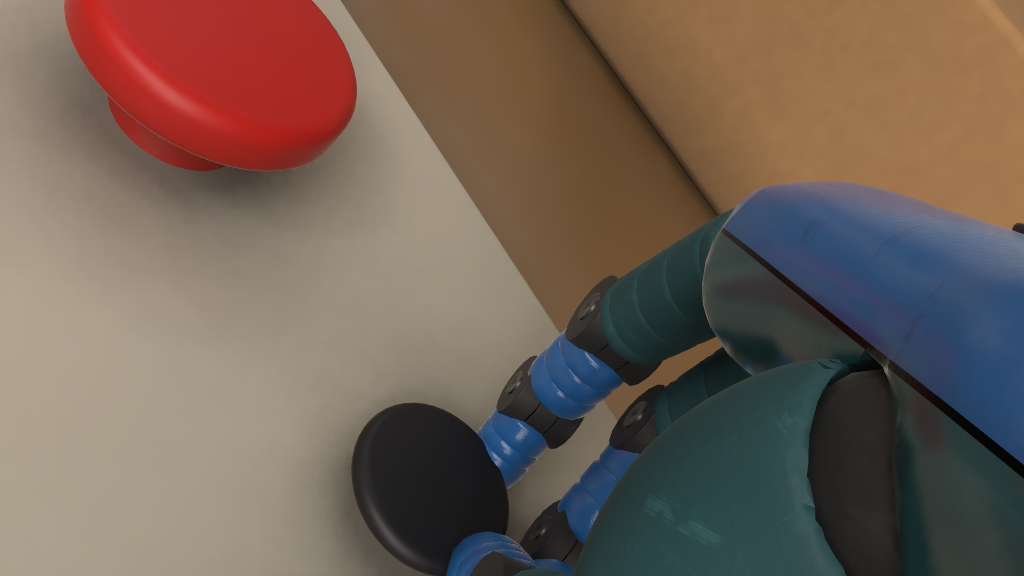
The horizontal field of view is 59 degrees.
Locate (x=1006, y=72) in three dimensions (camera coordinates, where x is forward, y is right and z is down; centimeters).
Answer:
(31.6, 17.2, -7.5)

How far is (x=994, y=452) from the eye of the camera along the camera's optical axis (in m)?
0.065

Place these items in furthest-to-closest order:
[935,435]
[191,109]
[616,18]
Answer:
[616,18] → [191,109] → [935,435]

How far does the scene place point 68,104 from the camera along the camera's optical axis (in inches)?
7.28

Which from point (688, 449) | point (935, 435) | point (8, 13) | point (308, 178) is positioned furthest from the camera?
point (308, 178)

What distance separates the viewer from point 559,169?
1.071ft

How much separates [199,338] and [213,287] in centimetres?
1.3

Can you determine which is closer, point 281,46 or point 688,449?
point 688,449

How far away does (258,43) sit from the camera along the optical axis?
7.31 inches

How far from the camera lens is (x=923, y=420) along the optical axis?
0.073 meters

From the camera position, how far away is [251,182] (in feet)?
0.675

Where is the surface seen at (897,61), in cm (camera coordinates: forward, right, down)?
(33.5, 14.3, -8.4)

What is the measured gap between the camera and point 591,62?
399 millimetres

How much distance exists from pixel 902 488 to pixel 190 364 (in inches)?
5.21

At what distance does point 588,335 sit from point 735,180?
23.1cm

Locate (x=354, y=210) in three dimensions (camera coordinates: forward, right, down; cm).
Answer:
(22.3, -3.9, -1.9)

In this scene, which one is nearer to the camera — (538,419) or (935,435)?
(935,435)

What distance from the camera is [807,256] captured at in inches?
4.14

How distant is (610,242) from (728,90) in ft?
0.332

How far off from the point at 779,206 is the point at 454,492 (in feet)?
0.291

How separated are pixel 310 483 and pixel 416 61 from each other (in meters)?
0.176

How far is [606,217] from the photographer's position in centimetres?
32.9
